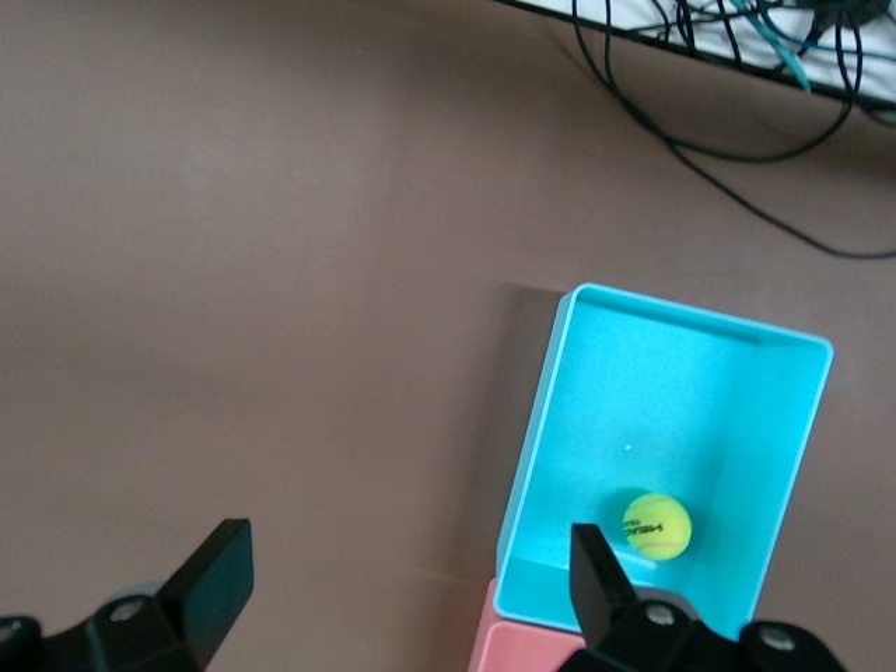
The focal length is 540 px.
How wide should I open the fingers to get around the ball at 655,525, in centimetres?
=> about 6.7 centimetres
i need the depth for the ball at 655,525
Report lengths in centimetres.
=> about 53.9 centimetres
